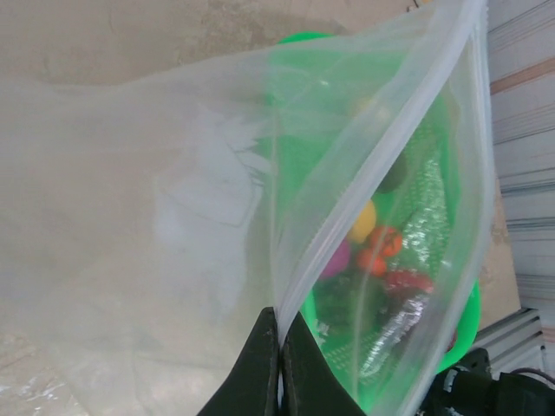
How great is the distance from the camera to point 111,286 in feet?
1.01

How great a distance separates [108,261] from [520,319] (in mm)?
739

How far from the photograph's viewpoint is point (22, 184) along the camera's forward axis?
11.17 inches

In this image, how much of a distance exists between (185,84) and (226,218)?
0.498 ft

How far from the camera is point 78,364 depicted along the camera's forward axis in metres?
0.29

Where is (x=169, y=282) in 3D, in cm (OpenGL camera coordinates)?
(-10.2, -7.5, -32.9)

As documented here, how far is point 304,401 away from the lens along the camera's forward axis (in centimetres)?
5.5

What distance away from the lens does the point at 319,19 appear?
476 mm

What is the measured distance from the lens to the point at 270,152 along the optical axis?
0.38 metres

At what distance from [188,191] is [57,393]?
207mm

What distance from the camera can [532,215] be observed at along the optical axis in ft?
2.23

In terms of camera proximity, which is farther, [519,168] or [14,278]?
[519,168]

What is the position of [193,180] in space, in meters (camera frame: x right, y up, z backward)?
(-0.083, 0.026, -0.351)

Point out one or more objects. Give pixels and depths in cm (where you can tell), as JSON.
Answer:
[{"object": "bag", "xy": [173, 217], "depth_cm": 33.8}, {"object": "whitish zipper", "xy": [341, 230]}]

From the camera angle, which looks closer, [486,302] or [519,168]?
[486,302]

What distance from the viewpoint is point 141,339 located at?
0.31 meters

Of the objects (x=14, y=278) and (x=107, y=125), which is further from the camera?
(x=107, y=125)

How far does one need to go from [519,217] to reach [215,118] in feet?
2.21
